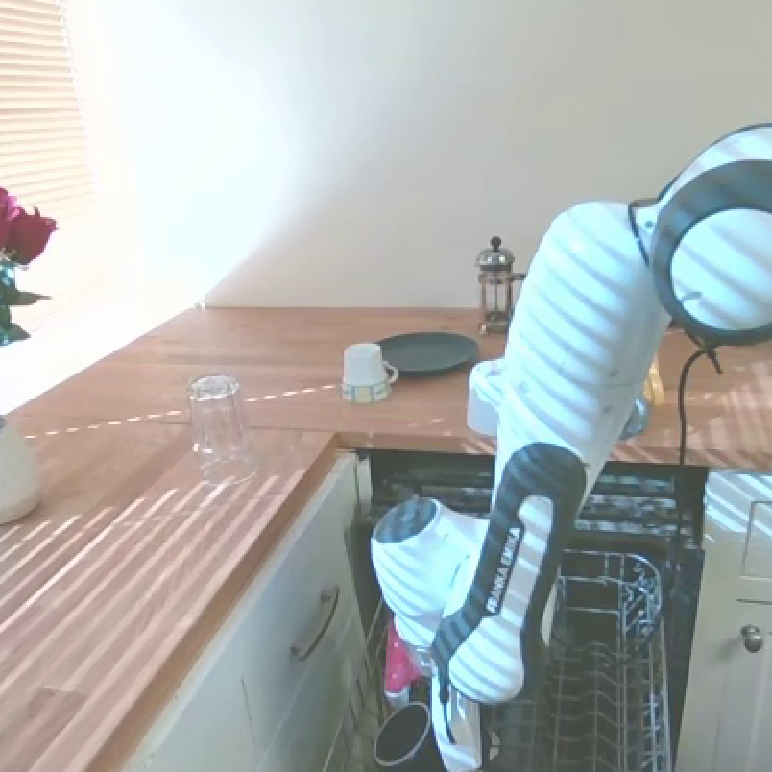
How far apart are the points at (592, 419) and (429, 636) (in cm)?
29.9
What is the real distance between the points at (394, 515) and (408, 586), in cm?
7.1
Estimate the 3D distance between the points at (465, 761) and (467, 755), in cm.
0.8
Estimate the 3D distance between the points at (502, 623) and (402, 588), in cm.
12.6
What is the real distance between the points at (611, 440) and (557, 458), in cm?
5.1
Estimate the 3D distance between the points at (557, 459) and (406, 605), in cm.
24.5
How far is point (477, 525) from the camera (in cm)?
73.3
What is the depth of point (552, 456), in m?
0.582
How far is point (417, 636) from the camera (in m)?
0.759
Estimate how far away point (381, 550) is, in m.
0.728
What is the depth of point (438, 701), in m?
0.737
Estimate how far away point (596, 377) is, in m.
0.582
